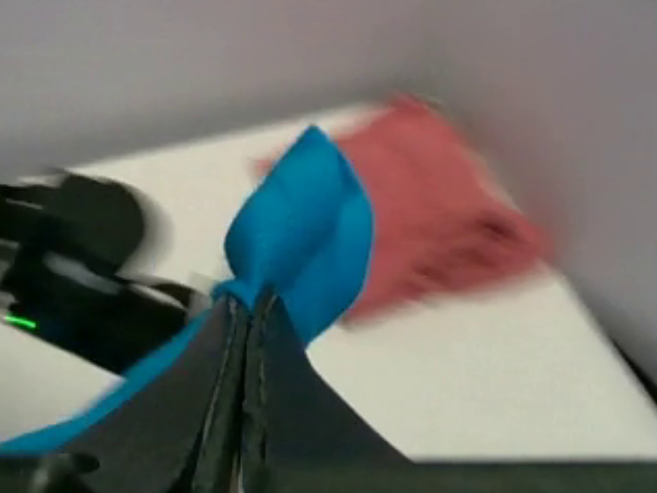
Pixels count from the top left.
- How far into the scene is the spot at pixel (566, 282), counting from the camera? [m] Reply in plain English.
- Measured from the camera, the spot at pixel (566, 282) is 0.869 meters away.
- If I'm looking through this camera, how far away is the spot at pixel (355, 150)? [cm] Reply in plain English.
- In camera coordinates, the spot at pixel (355, 150) has a depth of 93.5 centimeters.
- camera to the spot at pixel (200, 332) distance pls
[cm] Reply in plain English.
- The spot at pixel (200, 332) sits 11.8 centimeters from the camera.
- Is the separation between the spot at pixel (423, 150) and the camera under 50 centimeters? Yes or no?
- no
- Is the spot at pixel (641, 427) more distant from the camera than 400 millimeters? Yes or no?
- yes
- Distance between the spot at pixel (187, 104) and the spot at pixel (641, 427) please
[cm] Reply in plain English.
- From the spot at pixel (187, 104) to the spot at pixel (641, 427) it is 61.9 centimeters.
